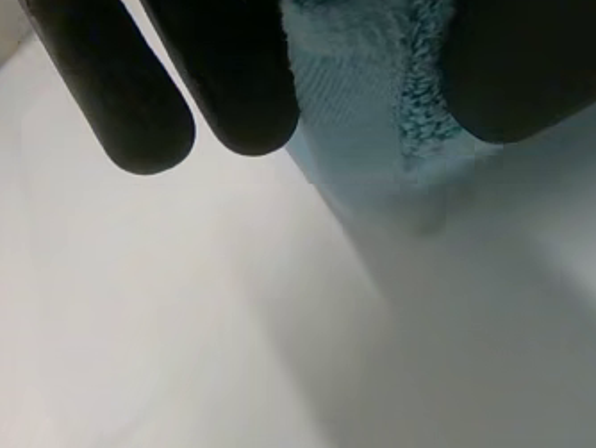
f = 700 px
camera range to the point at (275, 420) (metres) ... 0.272
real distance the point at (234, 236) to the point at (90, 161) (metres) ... 0.197
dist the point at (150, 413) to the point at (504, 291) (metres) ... 0.171
